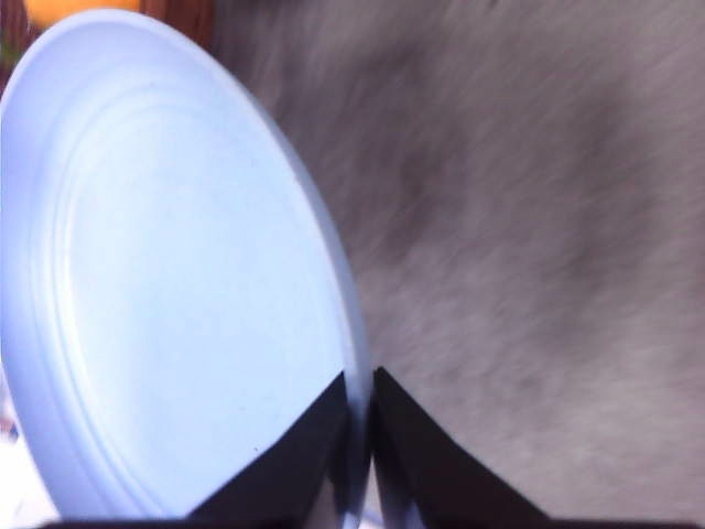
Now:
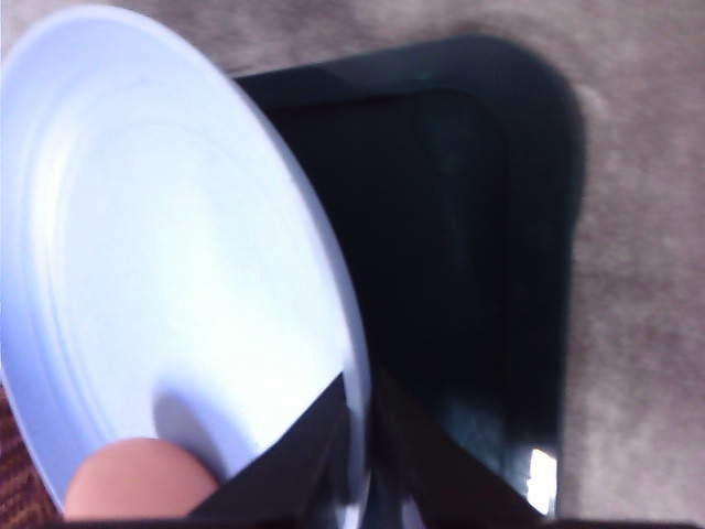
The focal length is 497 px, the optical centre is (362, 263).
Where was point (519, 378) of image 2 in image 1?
out of view
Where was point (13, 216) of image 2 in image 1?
out of view
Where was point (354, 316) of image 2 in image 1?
moved
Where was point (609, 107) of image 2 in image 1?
out of view
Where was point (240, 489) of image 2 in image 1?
on the gripper
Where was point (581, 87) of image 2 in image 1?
out of view
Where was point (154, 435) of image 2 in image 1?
out of view
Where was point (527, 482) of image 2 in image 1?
out of view
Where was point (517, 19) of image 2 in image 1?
out of view
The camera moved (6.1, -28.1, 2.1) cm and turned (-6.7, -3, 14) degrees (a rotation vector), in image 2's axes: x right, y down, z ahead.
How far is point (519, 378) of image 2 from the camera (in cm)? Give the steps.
Same point in image 1: out of view, so can't triangulate
Depth by eye ~ 10.8 cm
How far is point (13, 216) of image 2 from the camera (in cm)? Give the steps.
Same point in image 1: out of view, so can't triangulate
Depth by eye ~ 20.0 cm
